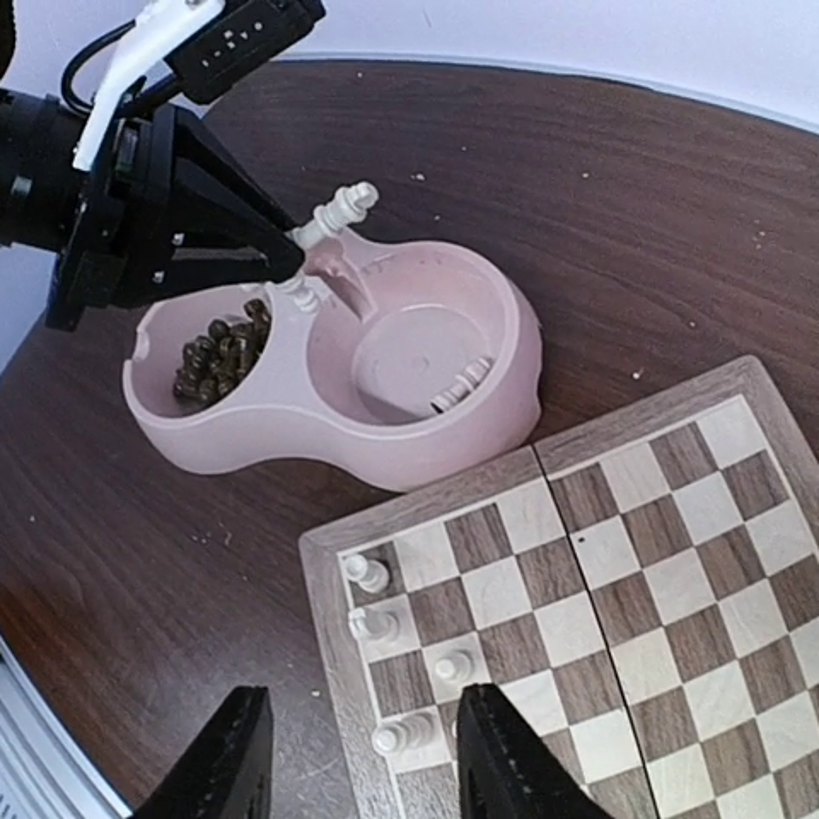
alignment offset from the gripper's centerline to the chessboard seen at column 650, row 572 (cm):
right by 14; down by 9
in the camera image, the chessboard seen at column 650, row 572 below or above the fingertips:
above
